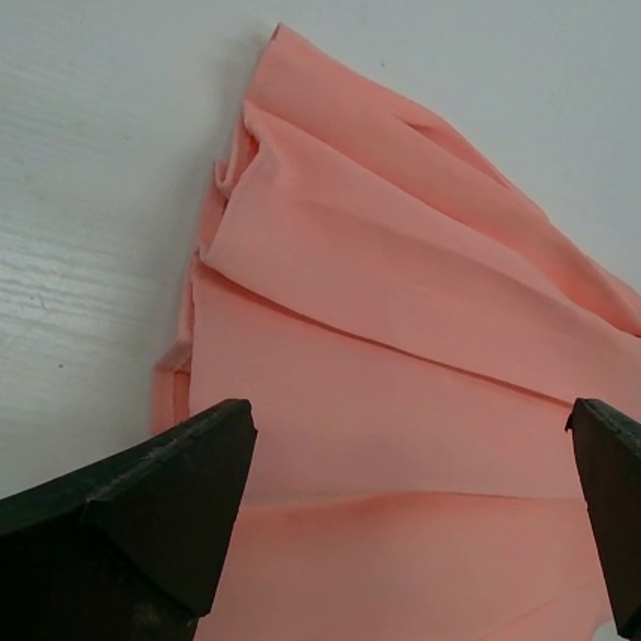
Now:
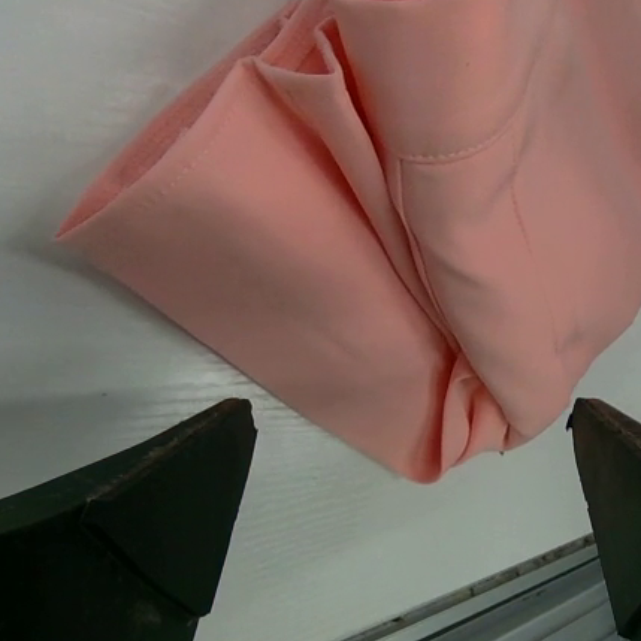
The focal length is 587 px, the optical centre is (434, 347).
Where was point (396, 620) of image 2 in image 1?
out of view
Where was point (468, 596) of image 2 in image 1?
out of view
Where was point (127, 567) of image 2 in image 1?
on the gripper
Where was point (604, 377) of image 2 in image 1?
out of view
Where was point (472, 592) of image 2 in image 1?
out of view
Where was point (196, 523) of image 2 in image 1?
on the gripper
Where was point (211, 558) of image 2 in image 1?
on the gripper
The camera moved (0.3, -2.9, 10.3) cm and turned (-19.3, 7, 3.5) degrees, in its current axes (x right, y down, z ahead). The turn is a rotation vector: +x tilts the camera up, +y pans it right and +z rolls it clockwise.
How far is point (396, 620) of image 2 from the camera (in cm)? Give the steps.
In image 1: out of view, so can't triangulate
Depth by eye ≈ 25.9 cm
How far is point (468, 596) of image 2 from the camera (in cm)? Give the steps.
In image 1: out of view, so can't triangulate
Depth by eye ≈ 28.9 cm
